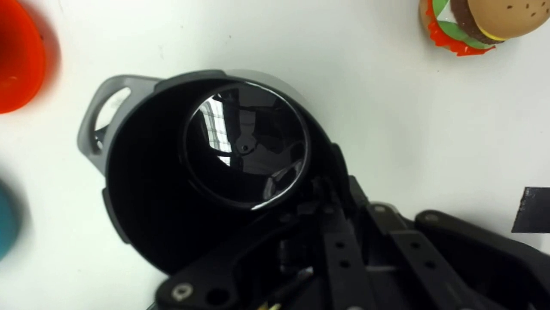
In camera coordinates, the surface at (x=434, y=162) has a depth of 29.0 cm.
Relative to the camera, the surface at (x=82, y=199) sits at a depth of 27.0 cm.
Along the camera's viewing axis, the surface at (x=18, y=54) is 22.9 cm out.
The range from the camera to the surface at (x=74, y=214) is 27.3 cm.
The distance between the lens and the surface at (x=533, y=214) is 31.1 cm.
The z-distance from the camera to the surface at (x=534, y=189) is 30.4 cm.
